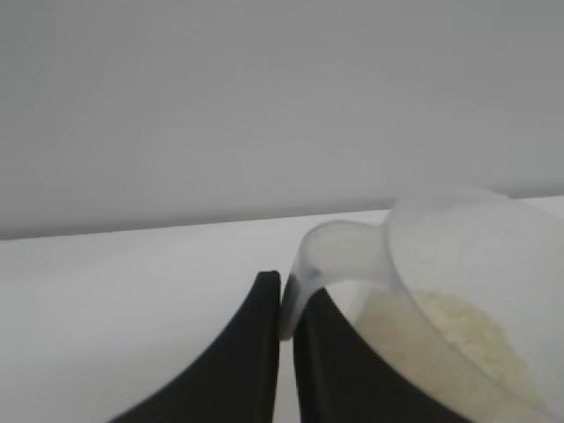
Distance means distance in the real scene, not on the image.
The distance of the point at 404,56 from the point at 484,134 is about 10.4 centimetres.
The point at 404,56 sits 30.5 centimetres from the camera.
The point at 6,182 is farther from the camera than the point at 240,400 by 24.4 centimetres.
